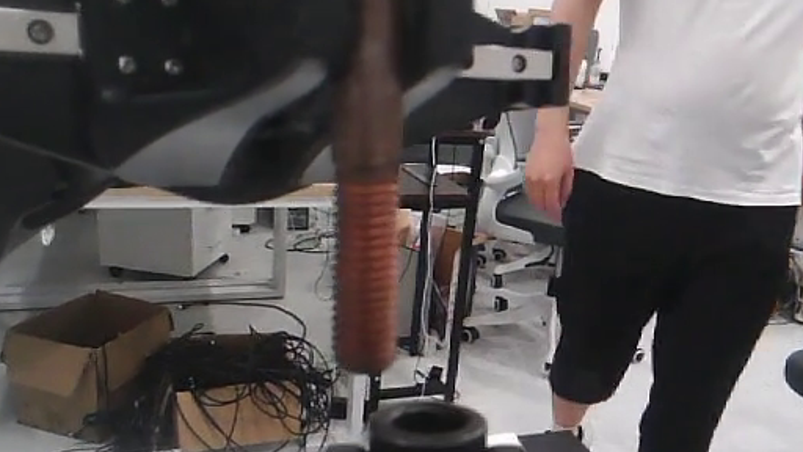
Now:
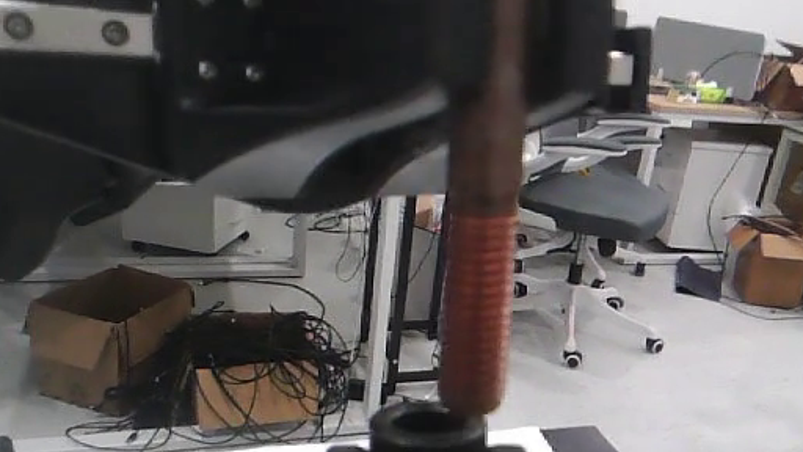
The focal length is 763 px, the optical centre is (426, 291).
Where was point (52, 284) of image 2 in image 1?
[29, 312]
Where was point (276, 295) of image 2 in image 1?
[257, 317]
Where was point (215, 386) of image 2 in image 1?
[195, 409]
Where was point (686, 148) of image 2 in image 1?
hidden
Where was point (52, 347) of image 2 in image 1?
[29, 375]
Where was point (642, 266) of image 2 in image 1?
hidden
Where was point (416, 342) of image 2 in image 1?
[398, 360]
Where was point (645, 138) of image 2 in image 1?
hidden
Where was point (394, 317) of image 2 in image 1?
hidden
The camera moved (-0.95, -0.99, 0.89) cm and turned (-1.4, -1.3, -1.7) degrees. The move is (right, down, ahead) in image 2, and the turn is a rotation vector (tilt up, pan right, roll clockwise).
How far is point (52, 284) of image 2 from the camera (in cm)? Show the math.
In image 1: (29, 312)
Lens distortion: small
Corrected for the turn = (29, 312) rotated by (1.4, 1.3, 1.7) degrees = (51, 282)
Shift in y = 282 - 284 = -2 px, too small to triangulate
Estimated depth ~ 278.3 cm
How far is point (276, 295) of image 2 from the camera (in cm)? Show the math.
In image 1: (257, 317)
Lens distortion: small
Corrected for the turn = (257, 317) rotated by (1.4, 1.3, 1.7) degrees = (275, 294)
Shift in x = 275 - 276 = -1 px, too small to triangulate
Estimated depth ~ 285.9 cm
